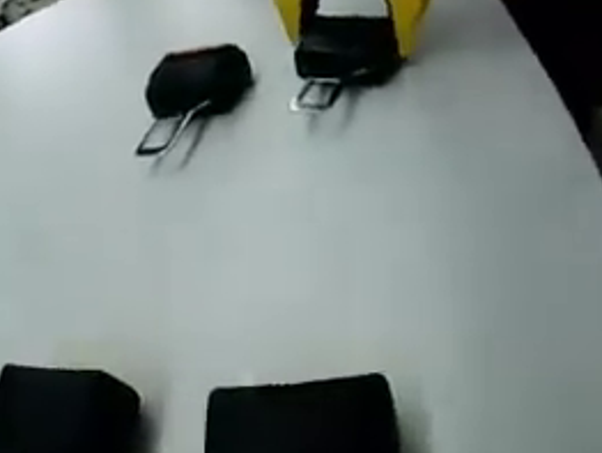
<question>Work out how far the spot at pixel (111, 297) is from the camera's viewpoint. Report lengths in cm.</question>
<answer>19.0 centimetres.</answer>
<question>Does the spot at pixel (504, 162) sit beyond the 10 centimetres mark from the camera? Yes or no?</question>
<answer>Yes.</answer>
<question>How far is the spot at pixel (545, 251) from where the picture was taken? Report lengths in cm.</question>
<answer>16.3 centimetres.</answer>
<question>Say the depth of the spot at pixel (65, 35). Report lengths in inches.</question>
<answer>17.7 inches.</answer>
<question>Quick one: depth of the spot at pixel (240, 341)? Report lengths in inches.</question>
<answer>6.5 inches.</answer>
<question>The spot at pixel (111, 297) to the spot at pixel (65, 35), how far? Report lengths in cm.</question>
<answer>39.2 centimetres.</answer>
